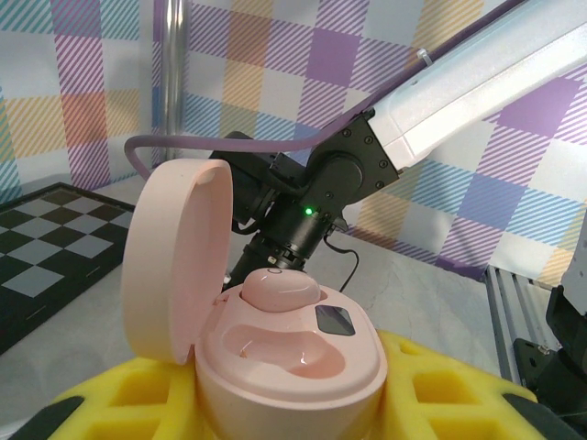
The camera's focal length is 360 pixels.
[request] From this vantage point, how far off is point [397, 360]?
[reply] Approximately 7.1 centimeters.
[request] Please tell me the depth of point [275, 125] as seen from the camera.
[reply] Approximately 75.4 centimeters.
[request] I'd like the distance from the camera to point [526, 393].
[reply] Approximately 6.0 centimeters.
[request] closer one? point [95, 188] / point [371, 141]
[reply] Point [371, 141].
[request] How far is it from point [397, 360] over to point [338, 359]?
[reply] Approximately 1.2 centimeters.
